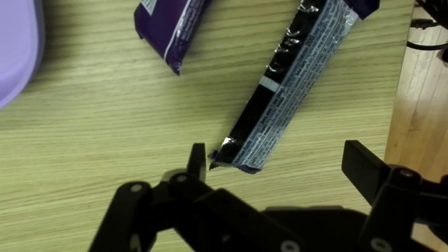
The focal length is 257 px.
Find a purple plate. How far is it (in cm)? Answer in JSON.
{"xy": [15, 49], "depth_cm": 17.1}
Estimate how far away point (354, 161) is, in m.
0.149
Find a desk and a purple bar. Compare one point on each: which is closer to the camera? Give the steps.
Desk: at (105, 140), depth ≈ 20.7 cm
Purple bar: at (171, 31), depth ≈ 15.3 cm
Depths: 15.3 < 20.7
Closer: purple bar
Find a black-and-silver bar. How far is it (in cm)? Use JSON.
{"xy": [290, 85], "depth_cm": 19.3}
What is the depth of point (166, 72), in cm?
18.8
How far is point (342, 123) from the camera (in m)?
0.218
